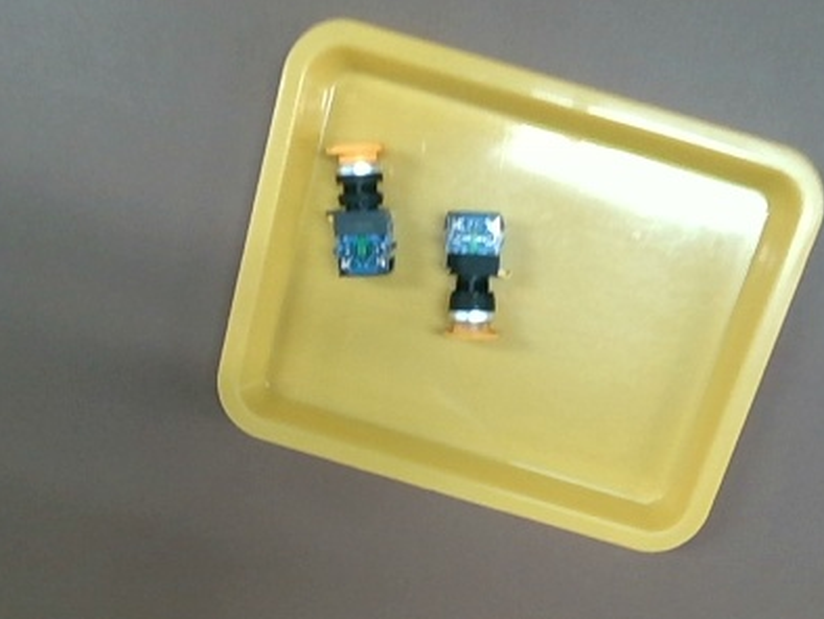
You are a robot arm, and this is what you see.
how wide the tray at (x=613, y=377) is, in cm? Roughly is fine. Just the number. 33
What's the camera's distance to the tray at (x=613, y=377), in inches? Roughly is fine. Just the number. 21
